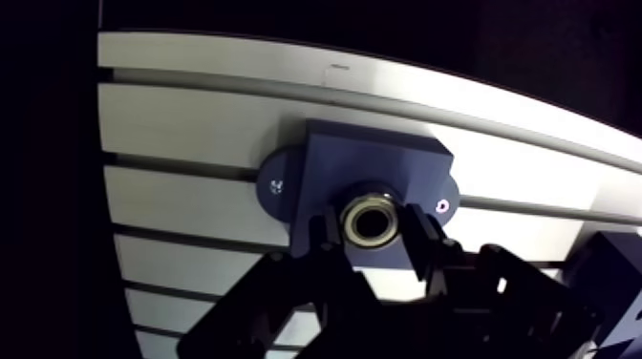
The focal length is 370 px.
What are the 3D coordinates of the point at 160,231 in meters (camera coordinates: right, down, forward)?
(-0.095, 0.032, 0.225)

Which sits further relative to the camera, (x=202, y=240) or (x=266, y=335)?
(x=202, y=240)

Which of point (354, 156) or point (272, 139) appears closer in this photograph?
point (354, 156)

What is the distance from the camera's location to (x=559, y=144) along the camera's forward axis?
8.17 inches

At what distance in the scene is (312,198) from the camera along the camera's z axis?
0.597ft

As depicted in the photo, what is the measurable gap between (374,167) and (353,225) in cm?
3.0

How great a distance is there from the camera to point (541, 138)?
0.674ft

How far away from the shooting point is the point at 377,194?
0.568ft

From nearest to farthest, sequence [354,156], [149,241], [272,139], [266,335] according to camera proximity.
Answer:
[266,335] → [354,156] → [272,139] → [149,241]

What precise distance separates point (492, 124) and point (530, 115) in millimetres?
27

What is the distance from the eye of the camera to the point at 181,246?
0.735 ft

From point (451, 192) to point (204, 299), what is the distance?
183 millimetres

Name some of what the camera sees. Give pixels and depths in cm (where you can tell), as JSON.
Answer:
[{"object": "dark blue flanged housing", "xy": [382, 157], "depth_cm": 17.5}, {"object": "metal ring bearing", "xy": [371, 221]}]

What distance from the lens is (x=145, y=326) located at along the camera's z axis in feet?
0.852

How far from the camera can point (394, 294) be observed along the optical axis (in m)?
0.252

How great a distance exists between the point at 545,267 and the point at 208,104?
286mm

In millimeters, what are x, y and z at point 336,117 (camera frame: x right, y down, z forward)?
(16, -34, 190)

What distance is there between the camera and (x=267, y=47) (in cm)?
17.2
